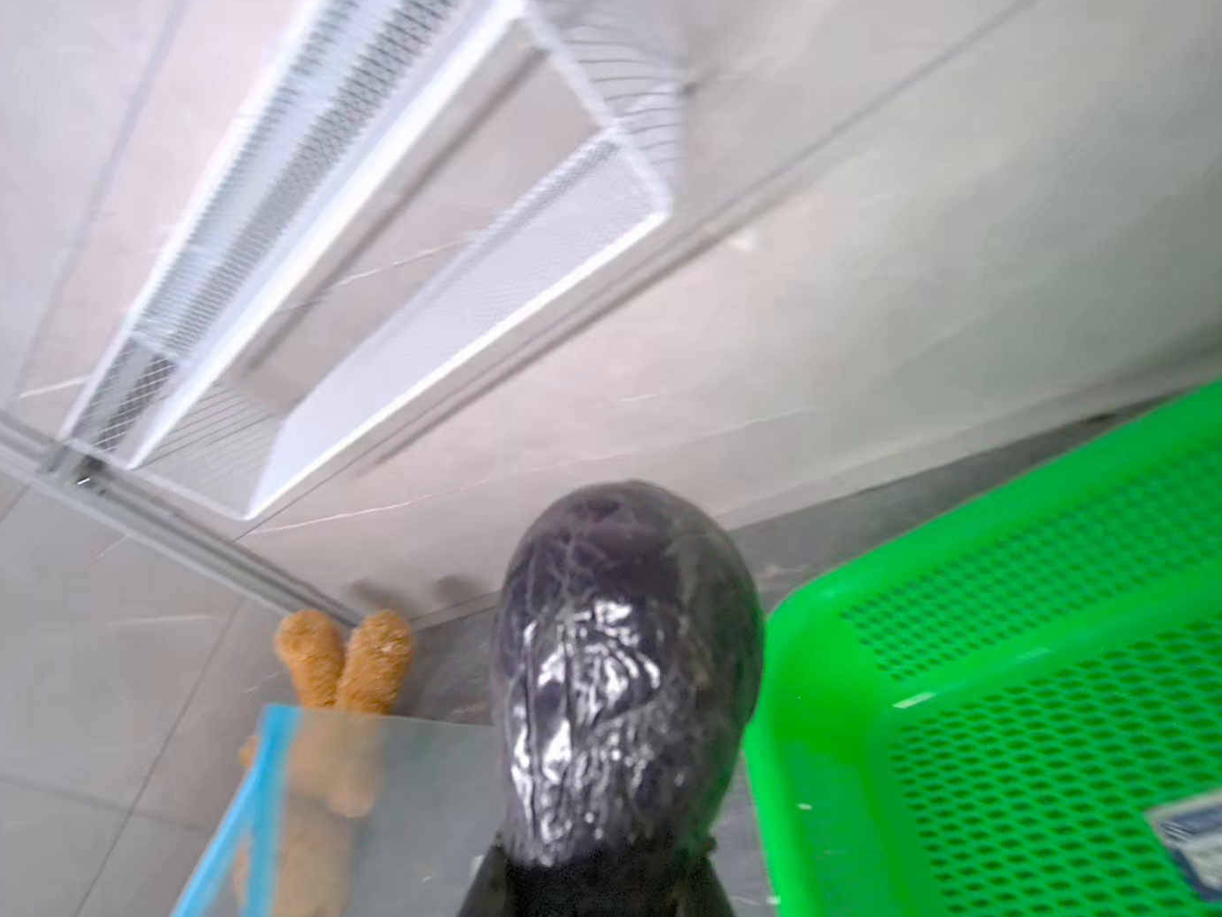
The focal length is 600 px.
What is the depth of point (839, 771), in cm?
33.1
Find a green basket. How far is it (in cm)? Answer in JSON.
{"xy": [1197, 615], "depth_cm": 29.2}
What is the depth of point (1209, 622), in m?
0.288
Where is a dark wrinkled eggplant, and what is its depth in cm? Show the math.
Location: (628, 620)
Edges: (508, 771), (732, 771)
Size in the image = 732 - 508 = 224 px
True size ≈ 2.7 cm
Distance from the camera = focal length · true size / size in the image = 600 · 2.7 / 224 = 7.2 cm
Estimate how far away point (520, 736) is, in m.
0.073
